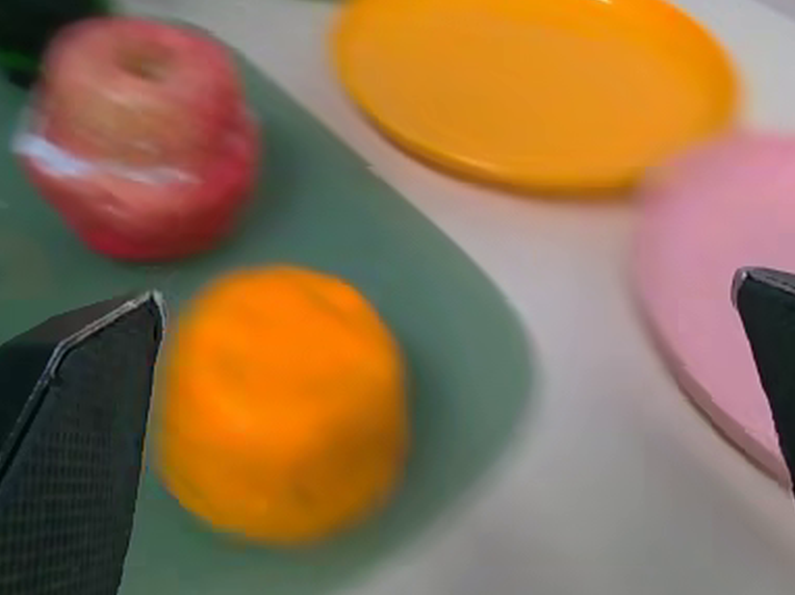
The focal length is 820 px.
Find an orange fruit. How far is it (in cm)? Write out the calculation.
Pixel: (284, 385)
Edges: (273, 541), (295, 270)
Size in the image = √((295 − 273)² + (541 − 270)²) = 272 px
True size ≈ 7.2 cm
Depth = focal length × true size / size in the image = 820 × 7.2 / 272 = 21.7 cm
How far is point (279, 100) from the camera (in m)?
0.380
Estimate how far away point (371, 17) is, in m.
0.432
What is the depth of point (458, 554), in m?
0.226
